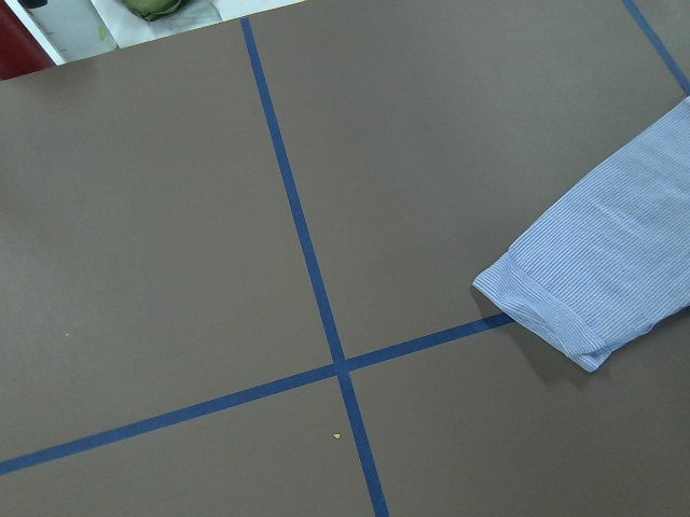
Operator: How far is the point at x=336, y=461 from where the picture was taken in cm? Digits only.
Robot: 38.7
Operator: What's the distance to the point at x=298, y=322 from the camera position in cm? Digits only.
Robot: 42.8
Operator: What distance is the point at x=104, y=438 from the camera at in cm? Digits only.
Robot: 40.3
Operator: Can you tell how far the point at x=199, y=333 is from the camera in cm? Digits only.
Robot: 42.9
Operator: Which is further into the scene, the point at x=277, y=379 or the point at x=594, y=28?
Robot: point at x=594, y=28
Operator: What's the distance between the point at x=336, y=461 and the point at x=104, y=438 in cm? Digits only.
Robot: 18.9
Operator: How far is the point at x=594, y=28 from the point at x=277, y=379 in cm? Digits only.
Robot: 47.8
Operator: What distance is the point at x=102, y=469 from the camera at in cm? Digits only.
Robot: 39.4
